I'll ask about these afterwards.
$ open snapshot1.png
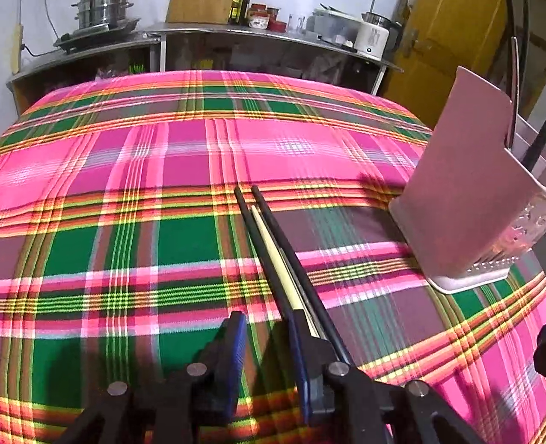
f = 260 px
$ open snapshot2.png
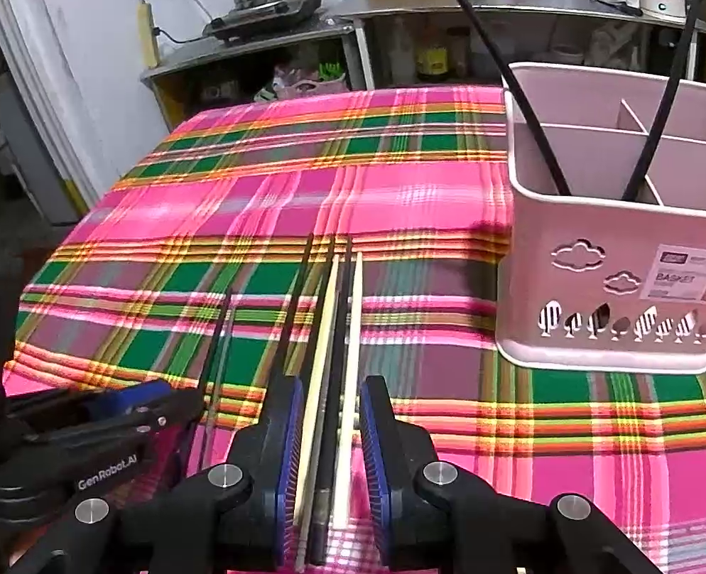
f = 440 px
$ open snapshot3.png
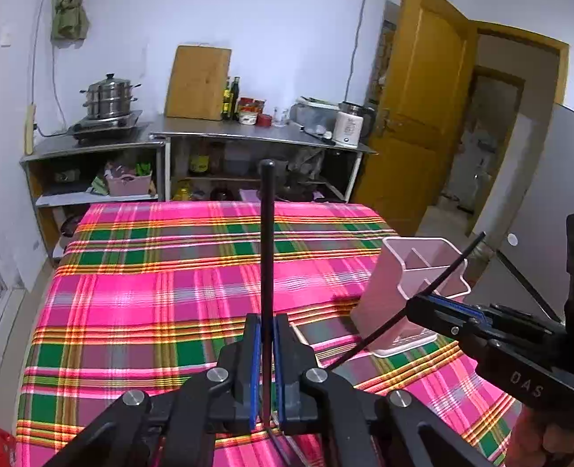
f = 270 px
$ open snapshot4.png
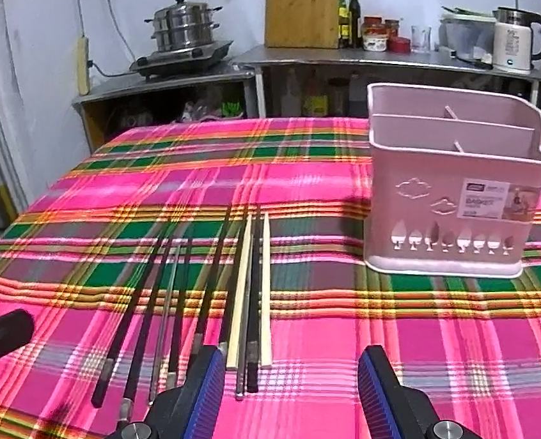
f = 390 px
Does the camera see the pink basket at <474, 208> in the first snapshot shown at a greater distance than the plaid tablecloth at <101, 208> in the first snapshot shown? no
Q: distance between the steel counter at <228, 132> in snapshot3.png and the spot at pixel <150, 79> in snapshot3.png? 25.1 in
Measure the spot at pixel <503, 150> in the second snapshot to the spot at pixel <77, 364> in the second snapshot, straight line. 17.1 in
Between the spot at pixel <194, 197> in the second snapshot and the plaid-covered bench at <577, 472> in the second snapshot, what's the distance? 16.9 in
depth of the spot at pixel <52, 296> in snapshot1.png 4.2 in
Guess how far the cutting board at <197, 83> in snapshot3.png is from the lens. 51.2 in
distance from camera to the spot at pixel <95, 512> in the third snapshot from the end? 2.5 in
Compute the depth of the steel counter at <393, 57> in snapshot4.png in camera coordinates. 51.5 in
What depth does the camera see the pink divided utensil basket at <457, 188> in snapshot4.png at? 10.8 in
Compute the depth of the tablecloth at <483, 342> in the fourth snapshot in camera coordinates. 9.6 in
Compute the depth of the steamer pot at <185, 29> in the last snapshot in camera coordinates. 54.5 in
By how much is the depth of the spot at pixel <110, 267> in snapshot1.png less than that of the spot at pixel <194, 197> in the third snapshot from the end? 12.4 in
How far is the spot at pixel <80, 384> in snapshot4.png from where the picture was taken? 9.7 in
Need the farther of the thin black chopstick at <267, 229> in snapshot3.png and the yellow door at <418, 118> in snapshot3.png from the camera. the yellow door
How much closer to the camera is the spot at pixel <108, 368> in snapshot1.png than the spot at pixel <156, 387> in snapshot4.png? 5.8 in
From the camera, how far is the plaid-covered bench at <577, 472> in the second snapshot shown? 7.2 in
